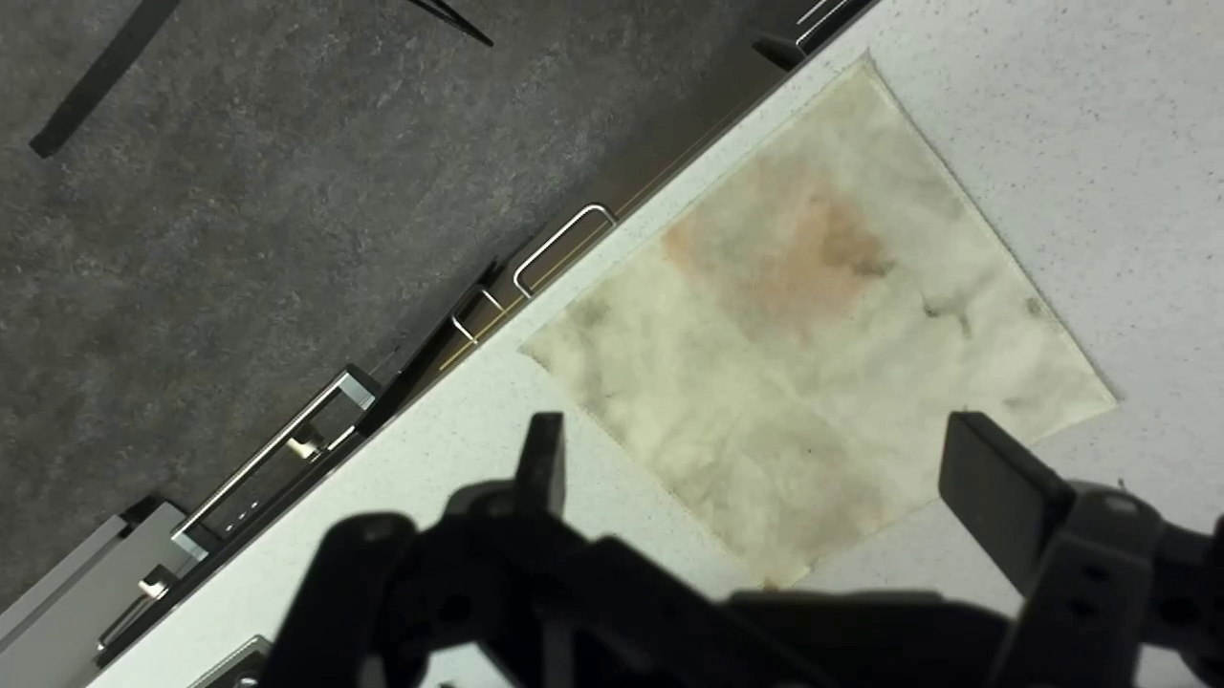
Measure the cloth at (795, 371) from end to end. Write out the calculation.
Real size ~ 28.9 cm
Endpoints: (654, 474), (990, 230)
Size in the image = sqrt((990 - 654)**2 + (474 - 230)**2) = 415 px
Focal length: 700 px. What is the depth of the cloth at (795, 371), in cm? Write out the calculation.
Depth = focal length * real size / size in the image = 700 * 28.9 / 415 = 48.7 cm
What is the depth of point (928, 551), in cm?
55.0
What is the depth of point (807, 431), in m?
0.516
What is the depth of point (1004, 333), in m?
0.465
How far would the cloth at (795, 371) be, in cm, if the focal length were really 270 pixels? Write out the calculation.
Depth = focal length * real size / size in the image = 270 * 28.9 / 415 = 18.8 cm
